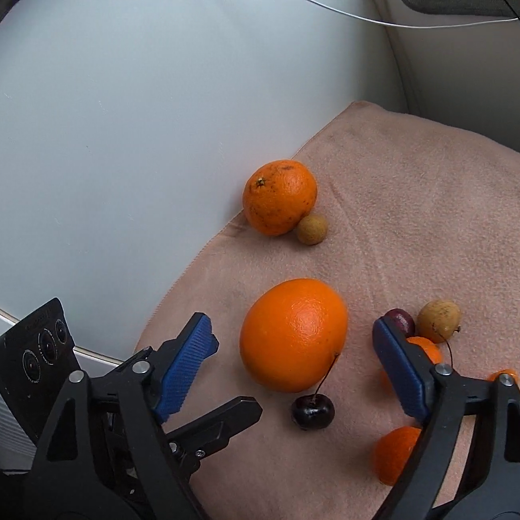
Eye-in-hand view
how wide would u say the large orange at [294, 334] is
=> 5.8 cm
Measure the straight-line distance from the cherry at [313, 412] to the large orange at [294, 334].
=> 5.4 cm
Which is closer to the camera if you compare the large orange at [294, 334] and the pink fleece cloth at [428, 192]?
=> the large orange
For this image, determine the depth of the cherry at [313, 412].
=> 12.6 cm
